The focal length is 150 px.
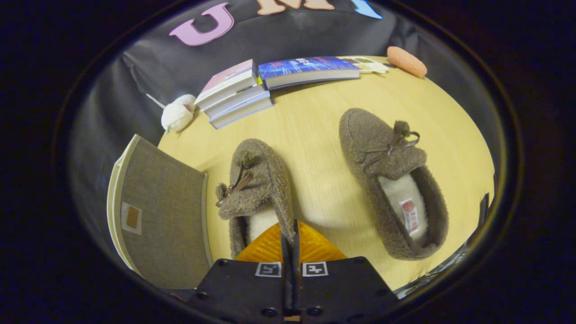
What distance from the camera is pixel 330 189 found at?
0.204 m

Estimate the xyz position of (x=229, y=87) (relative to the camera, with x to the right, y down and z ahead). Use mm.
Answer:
(-140, -204, 263)

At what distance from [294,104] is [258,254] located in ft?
1.073

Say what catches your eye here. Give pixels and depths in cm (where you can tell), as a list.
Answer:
- light wooden table (316, 112): 28.1 cm
- flat blue book (308, 69): 28.5 cm
- grey fabric storage box (162, 211)
- white plush toy (178, 115): 35.1 cm

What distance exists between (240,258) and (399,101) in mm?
415

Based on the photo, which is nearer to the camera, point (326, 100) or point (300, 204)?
point (300, 204)

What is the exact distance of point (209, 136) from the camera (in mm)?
347

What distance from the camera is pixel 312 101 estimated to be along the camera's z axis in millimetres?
299

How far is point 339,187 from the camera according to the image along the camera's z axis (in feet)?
0.659

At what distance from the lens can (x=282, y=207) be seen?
13.1 cm

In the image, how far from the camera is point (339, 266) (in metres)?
0.061

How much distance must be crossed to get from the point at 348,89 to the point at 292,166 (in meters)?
0.266

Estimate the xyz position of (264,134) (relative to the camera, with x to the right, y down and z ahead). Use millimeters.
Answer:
(-55, -78, 289)

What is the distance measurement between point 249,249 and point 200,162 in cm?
30.3

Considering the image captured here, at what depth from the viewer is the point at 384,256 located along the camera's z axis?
135mm

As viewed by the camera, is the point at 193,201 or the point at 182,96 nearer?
the point at 193,201

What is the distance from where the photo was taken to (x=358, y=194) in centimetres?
18.9

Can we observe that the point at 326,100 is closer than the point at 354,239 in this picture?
No
